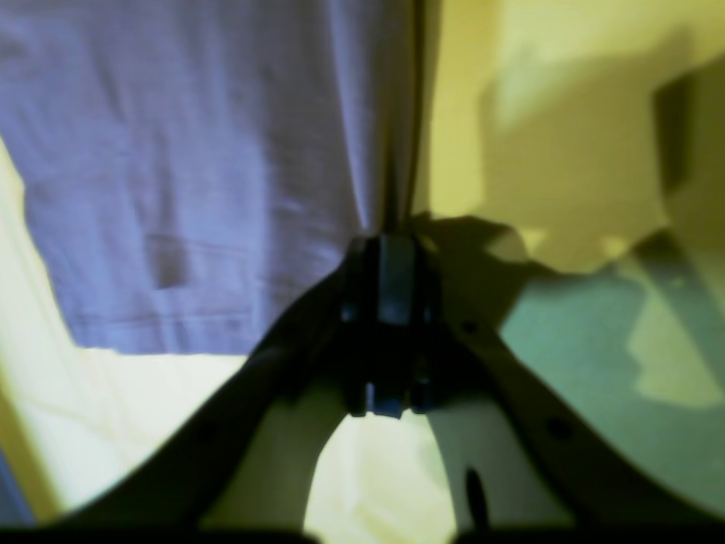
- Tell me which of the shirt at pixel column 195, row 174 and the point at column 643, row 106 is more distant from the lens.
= shirt at pixel column 195, row 174
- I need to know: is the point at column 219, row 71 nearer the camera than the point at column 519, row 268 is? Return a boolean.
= false
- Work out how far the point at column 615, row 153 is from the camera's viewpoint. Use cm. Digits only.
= 9.0
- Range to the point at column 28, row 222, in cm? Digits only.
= 25.6
